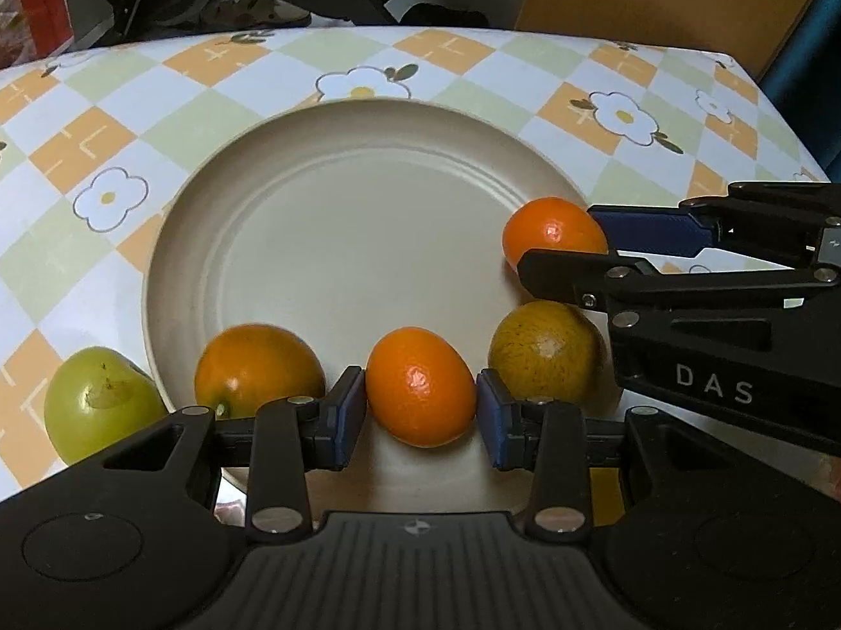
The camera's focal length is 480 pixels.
Setting something down next to the small orange at pixel x=420, y=387 but not between the small orange at pixel x=420, y=387 and the green fruit at pixel x=99, y=400, which side of the small orange at pixel x=420, y=387 should it go, right or left?
a: right
b: left
Answer: a: right
From the camera's view, which side of the green fruit at pixel x=99, y=400 faces away from the greenish-brown fruit at pixel x=545, y=348, right or left, so a sideways reach there won't hit the greenish-brown fruit at pixel x=545, y=348?
a: left
b: right
Answer: a: left
